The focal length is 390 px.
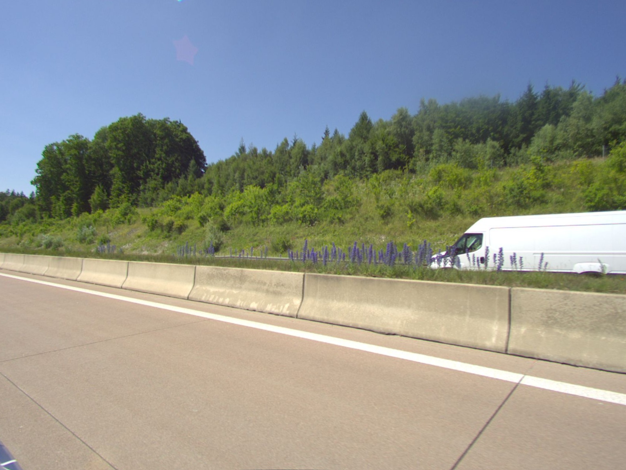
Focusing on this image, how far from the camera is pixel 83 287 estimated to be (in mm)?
12125

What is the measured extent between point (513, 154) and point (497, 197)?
26.1 meters

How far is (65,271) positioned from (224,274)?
31.4ft

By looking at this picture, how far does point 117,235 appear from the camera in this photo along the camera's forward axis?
243 ft

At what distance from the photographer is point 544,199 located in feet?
106

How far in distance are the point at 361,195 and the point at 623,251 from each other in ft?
128

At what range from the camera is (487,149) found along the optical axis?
53.5 m

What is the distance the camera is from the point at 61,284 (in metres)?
13.1

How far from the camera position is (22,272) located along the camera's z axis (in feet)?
57.7

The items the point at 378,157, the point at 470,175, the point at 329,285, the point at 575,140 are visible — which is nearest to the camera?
the point at 329,285

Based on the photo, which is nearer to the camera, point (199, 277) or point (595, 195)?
point (199, 277)

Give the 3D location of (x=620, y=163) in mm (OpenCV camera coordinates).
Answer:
(23448, -5303, 31615)

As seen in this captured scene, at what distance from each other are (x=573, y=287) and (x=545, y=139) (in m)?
53.9

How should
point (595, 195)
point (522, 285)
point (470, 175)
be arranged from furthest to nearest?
point (470, 175) → point (595, 195) → point (522, 285)

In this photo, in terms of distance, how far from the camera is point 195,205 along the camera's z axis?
209 ft

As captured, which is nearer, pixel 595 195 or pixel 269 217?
pixel 595 195

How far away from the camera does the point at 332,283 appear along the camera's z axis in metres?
7.00

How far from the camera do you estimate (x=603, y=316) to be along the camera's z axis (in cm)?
473

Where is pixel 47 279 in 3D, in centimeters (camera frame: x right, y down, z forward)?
(-1063, 173, 1498)

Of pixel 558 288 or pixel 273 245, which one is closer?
pixel 558 288

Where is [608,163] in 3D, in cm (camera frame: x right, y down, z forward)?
(2305, -546, 3231)

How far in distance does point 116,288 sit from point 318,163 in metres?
67.5

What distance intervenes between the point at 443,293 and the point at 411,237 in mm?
28448
